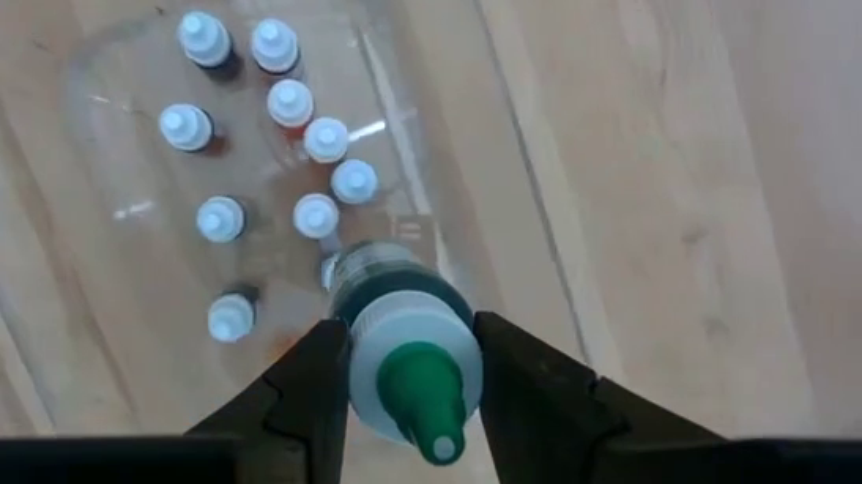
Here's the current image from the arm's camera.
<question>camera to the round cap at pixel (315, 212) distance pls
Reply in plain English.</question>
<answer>Roughly 22.3 cm.</answer>
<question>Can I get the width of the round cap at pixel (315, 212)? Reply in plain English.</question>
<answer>1.9 cm wide.</answer>
